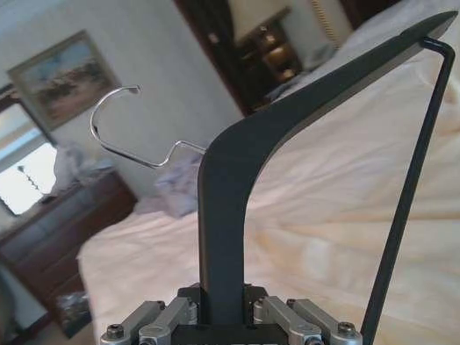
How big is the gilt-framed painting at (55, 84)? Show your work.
Real span ≈ 81.2 cm
Opposite edges: (26, 103), (101, 57)
Span in pixels = √((101 - 26)² + (103 - 57)²) = 88 px
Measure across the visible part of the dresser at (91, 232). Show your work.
Real span ≈ 111.7 cm
Opposite edges: (29, 291), (132, 195)
Span in pixels = √((132 - 29)² + (291 - 195)²) = 141 px
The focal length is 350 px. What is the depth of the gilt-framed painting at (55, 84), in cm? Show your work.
Distance = focal length · real span / span in pixels = 350 · 81.2 / 88 = 323.0 cm
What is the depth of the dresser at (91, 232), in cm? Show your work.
Distance = focal length · real span / span in pixels = 350 · 111.7 / 141 = 277.3 cm
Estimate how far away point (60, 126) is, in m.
3.17
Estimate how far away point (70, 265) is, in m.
2.81
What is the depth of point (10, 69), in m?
3.00
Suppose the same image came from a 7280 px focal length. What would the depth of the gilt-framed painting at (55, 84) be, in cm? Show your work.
Distance = focal length · real span / span in pixels = 7280 · 81.2 / 88 = 6717.5 cm
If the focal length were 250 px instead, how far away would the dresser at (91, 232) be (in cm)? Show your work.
Distance = focal length · real span / span in pixels = 250 · 111.7 / 141 = 198.0 cm
